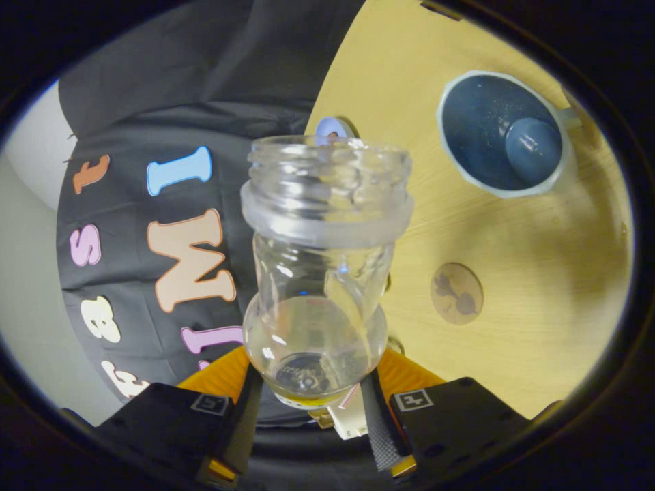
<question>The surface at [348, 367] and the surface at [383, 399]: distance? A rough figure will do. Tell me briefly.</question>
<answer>About 24 millimetres, straight-line.</answer>
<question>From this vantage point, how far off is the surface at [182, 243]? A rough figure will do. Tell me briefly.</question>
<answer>About 672 millimetres from the camera.</answer>
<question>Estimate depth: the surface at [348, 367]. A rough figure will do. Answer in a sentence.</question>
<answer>The depth is 85 millimetres.</answer>
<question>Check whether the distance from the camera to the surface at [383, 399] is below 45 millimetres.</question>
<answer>no</answer>
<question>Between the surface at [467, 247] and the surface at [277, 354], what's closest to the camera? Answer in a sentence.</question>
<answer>The surface at [277, 354] sits closer.</answer>
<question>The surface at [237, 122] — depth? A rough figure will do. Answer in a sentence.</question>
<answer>I'd say 770 millimetres.</answer>
